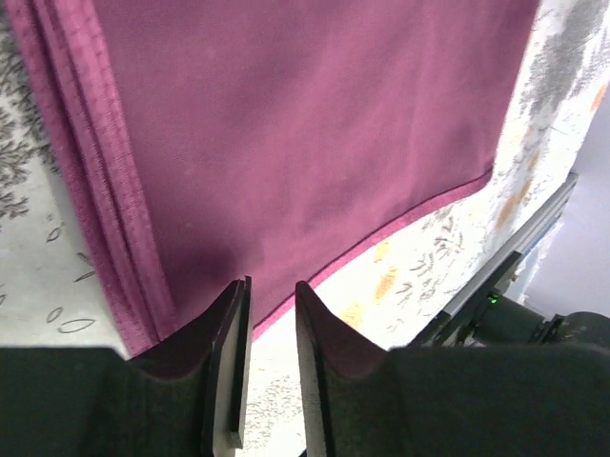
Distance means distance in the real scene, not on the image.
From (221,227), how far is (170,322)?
0.035 meters

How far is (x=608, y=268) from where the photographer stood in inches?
27.31

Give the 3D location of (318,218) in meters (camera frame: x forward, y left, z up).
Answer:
(0.174, -0.005, 0.004)

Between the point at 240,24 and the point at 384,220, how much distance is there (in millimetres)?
132

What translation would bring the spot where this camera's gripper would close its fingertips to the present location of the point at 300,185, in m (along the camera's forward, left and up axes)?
(0.008, -0.011, 0.037)

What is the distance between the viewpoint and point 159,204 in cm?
11.2

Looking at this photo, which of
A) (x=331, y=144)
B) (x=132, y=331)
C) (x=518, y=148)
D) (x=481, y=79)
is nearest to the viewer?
(x=132, y=331)

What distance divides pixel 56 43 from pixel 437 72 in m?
0.165

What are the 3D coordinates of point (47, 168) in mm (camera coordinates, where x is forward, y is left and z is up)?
(90, 59, 14)

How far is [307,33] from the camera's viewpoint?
0.425 feet

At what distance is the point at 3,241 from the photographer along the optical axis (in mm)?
89

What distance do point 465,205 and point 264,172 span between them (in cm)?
22.7

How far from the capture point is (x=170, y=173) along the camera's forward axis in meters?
0.112

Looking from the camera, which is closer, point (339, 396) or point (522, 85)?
point (339, 396)

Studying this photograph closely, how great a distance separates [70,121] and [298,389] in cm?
20.5

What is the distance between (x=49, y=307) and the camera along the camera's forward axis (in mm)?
104

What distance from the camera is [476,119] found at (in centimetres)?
24.2

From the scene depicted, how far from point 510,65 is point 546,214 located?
1.436ft

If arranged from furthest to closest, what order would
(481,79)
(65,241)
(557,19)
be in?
(557,19), (481,79), (65,241)

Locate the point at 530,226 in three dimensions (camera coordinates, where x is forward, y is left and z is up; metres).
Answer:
(0.560, -0.296, 0.003)

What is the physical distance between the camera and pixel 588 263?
28.01 inches

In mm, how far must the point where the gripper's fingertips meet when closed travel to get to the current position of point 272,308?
31

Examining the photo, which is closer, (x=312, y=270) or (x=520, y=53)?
(x=312, y=270)

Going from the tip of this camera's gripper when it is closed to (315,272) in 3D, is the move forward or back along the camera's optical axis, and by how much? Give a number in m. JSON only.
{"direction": "forward", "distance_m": 0.041}

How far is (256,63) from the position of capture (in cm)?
12.0

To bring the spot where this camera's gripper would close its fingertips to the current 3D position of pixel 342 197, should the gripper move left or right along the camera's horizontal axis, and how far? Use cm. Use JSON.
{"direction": "right", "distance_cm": 2.9}

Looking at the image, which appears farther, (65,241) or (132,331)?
(132,331)
